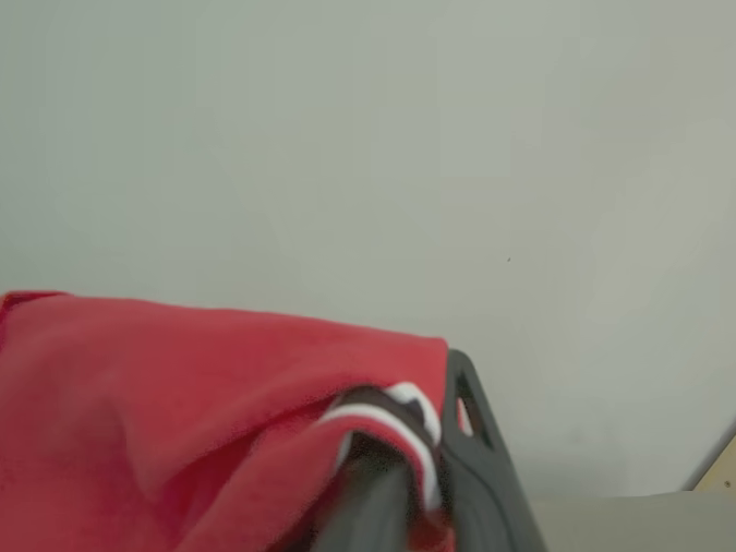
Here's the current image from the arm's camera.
Estimate the camera's range to the surface at column 598, row 167.
1. 46.5 centimeters
2. 158.5 centimeters
3. 85.8 centimeters
4. 292.7 centimeters
Answer: 1
Estimate the distance between the camera and the surface at column 417, row 162.
1. 42.6 centimeters
2. 20.8 centimeters
3. 10.1 centimeters
4. 5.0 centimeters
Answer: 1
Camera distance of the surface at column 265, row 121?
1. 142.0 centimeters
2. 20.5 centimeters
3. 39.1 centimeters
4. 74.5 centimeters
Answer: 3
From the camera's point of view, is the surface at column 689, row 160 more than 20 centimeters away?
1. Yes
2. No
Answer: 1
How much farther than the surface at column 161, row 68 is the surface at column 412, row 163 from the camera?
1. 9.9 centimeters
2. 6.0 centimeters
Answer: 2
